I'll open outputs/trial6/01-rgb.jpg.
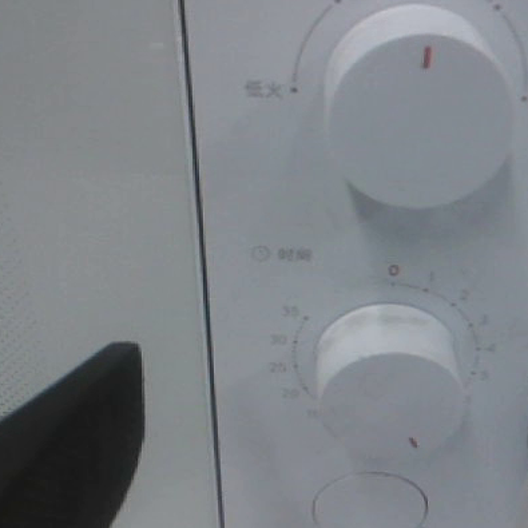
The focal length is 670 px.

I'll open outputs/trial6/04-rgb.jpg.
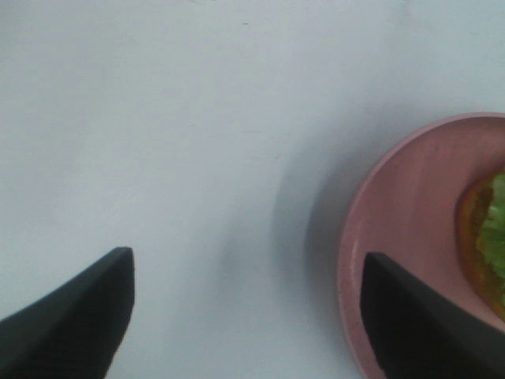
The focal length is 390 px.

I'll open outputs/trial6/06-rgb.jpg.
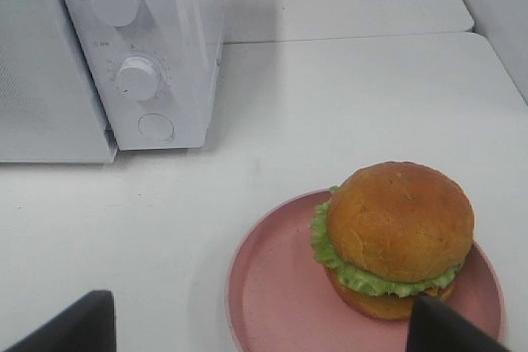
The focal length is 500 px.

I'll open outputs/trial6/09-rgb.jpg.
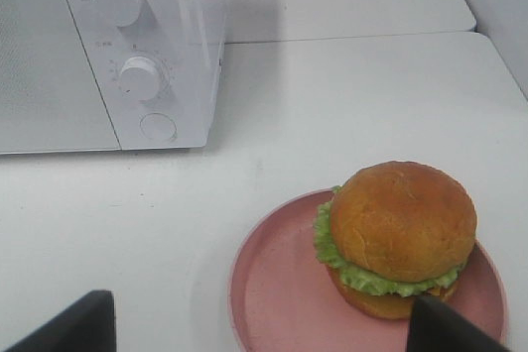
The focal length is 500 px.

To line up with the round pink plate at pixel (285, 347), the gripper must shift right.
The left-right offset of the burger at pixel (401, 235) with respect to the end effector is 9.5 cm to the right.
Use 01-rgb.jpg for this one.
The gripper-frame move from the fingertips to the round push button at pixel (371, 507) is 0.9 cm to the right, 8.4 cm down and 6.1 cm forward.
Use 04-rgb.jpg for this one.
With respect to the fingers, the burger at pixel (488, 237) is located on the right.
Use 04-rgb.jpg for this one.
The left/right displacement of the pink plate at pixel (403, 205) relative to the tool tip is 10.0 cm to the right.
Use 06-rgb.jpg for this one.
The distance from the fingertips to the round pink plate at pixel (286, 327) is 27.5 cm.
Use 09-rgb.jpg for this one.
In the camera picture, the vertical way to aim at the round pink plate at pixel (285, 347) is down.
